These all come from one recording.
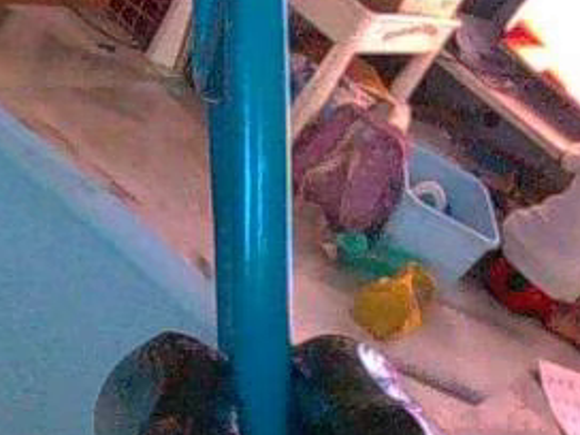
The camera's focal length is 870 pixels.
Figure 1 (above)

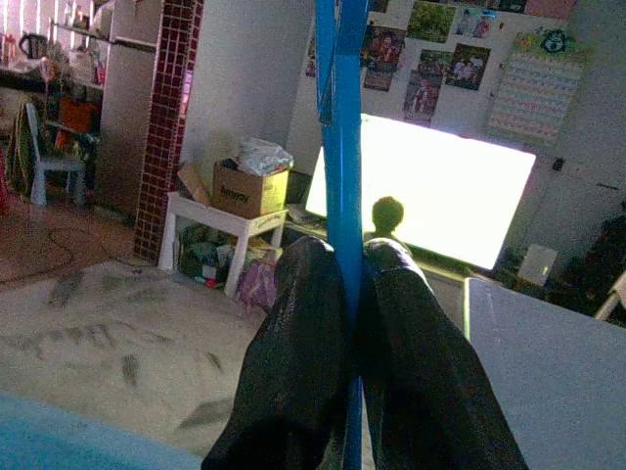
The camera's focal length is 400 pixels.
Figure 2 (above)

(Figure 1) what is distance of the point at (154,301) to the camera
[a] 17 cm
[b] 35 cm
b
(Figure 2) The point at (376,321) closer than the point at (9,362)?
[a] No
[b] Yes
b
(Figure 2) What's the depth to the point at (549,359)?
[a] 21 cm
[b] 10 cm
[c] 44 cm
c
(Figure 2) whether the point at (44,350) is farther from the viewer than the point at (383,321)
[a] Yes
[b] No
a
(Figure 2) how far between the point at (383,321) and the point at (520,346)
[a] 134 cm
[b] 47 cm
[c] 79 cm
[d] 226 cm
b
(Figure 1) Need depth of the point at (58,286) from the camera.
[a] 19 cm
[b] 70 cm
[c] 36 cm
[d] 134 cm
c
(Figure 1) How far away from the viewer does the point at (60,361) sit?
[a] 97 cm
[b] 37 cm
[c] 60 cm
b
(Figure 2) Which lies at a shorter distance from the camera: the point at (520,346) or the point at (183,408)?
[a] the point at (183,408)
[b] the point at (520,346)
b
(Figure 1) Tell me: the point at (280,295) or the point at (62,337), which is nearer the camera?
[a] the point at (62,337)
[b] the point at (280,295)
b
